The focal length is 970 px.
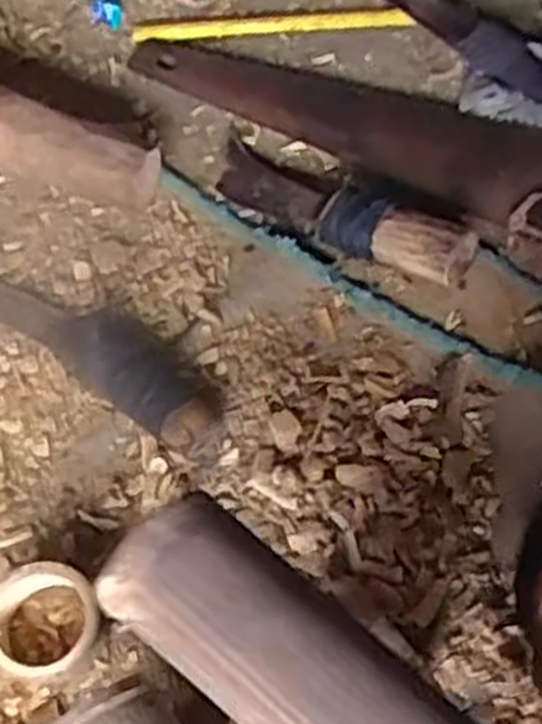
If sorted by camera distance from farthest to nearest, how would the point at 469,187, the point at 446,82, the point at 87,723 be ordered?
the point at 446,82 → the point at 469,187 → the point at 87,723

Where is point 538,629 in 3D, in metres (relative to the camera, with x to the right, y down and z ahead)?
(0.148, 0.147, 0.521)

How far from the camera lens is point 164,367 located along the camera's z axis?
0.700m

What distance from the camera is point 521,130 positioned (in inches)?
31.32

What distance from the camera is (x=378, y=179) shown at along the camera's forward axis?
2.549ft

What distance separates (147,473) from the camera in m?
0.672

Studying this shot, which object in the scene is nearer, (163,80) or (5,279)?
(5,279)

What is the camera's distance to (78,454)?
68.9cm

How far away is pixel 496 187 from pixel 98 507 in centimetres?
38.5

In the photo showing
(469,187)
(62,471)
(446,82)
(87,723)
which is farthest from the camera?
(446,82)

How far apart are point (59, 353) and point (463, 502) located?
12.19 inches

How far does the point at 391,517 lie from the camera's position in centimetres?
64.0

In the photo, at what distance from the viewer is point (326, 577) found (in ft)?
2.038

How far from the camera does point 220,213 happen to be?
0.785 metres

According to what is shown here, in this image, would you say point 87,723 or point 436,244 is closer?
point 87,723

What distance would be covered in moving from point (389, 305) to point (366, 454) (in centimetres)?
12.5

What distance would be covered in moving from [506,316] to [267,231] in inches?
7.65

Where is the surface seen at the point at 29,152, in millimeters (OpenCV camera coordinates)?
(-183, -157, 766)

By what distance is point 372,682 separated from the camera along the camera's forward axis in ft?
1.418

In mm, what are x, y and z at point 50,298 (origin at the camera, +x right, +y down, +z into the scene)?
(-167, -47, 754)

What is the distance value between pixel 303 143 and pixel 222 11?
0.174 metres

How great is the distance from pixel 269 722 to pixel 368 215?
0.404 metres

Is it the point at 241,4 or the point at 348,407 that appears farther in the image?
the point at 241,4
